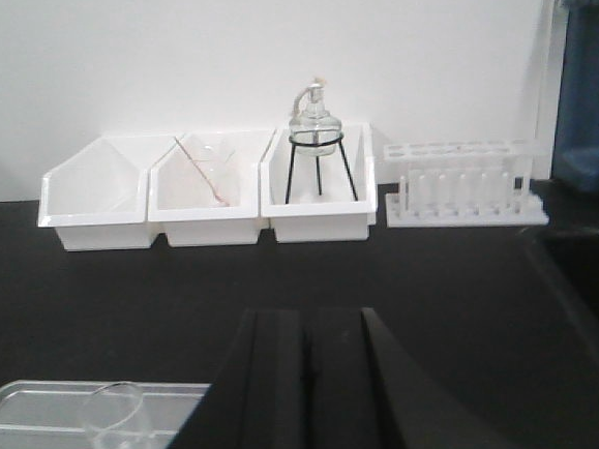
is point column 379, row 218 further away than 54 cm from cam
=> yes
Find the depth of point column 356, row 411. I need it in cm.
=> 8.4 cm
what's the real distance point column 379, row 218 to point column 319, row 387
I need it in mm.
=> 696 mm
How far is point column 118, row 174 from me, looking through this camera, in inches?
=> 35.7 in
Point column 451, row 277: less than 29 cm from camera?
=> no
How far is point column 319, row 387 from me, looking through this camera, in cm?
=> 8.9 cm
